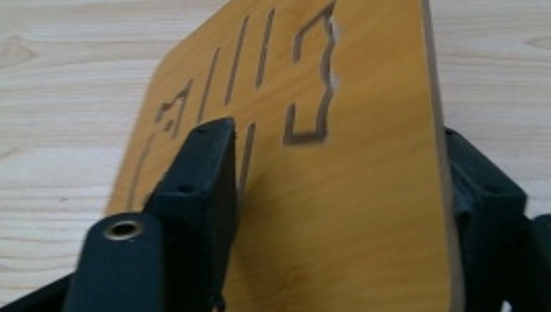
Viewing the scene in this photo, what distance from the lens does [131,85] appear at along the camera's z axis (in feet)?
0.720

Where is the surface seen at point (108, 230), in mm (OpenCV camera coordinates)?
(-26, 12, 71)

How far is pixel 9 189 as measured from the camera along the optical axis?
19.8 cm

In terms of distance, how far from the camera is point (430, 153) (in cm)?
7.3

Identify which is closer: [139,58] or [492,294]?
[492,294]

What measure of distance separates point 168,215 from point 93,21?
0.214 metres

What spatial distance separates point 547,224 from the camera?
7.1cm

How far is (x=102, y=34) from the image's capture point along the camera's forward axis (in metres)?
0.245

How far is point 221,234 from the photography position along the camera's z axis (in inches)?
3.36

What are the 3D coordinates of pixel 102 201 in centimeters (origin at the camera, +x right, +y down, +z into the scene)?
(-7.1, 1.8, 18.6)

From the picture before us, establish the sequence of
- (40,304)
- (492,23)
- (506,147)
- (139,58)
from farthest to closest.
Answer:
(139,58)
(492,23)
(506,147)
(40,304)

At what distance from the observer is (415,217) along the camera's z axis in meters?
0.071

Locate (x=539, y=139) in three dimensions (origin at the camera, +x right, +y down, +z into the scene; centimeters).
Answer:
(10.1, -0.6, 16.8)

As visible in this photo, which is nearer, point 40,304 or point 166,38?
point 40,304

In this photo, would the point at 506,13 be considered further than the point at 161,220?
Yes

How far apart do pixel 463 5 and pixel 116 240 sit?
203mm

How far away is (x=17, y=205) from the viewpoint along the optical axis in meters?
0.192

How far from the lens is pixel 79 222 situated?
0.182m

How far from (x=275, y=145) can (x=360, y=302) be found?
0.046m

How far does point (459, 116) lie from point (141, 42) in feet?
0.530

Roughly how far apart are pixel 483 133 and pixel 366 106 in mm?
107

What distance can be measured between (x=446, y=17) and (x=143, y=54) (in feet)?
0.497

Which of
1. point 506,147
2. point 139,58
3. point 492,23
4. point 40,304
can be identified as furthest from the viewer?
point 139,58
